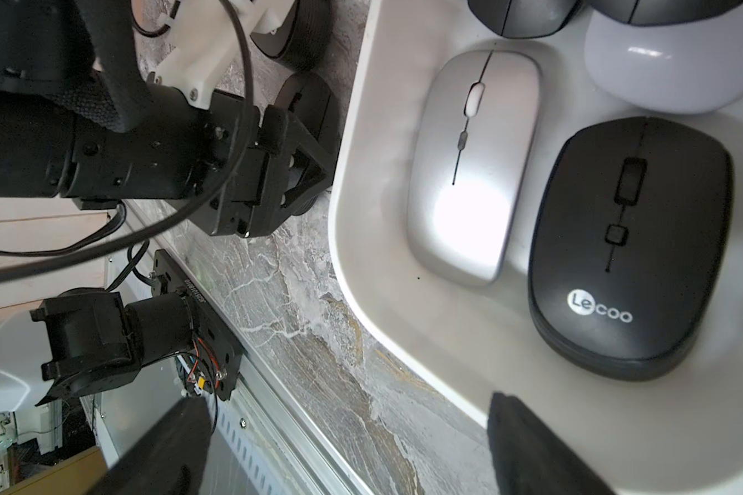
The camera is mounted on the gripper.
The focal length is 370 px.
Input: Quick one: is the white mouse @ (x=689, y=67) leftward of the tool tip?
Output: No
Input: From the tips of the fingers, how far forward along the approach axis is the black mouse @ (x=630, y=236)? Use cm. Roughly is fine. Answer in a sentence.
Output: The axial distance from the jaws to the black mouse @ (x=630, y=236) is 5 cm.
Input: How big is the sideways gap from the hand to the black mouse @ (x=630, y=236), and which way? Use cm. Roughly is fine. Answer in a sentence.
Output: Relative to the jaws, the side-to-side position of the black mouse @ (x=630, y=236) is 10 cm to the right.
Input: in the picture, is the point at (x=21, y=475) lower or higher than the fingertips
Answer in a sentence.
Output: In the picture, the point at (x=21, y=475) appears lower than the fingertips.
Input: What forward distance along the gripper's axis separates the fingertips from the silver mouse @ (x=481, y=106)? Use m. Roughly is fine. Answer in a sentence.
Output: Depth-wise, along the approach, the silver mouse @ (x=481, y=106) lies in front of the fingers by 0.11 m.
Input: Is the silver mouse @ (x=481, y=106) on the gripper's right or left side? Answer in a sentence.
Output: From the hand's current position, the silver mouse @ (x=481, y=106) is to the right.
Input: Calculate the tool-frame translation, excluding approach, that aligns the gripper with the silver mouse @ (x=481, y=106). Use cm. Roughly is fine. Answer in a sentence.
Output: The alignment correction needed for the silver mouse @ (x=481, y=106) in the end effector's frame is 6 cm to the right and 5 cm up.
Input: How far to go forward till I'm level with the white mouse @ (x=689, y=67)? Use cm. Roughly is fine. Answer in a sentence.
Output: In the gripper's forward direction, the gap from the tips to the white mouse @ (x=689, y=67) measures 7 cm.
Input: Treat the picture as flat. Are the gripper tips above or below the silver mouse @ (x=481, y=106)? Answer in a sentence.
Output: The gripper tips appear below the silver mouse @ (x=481, y=106) in the picture.
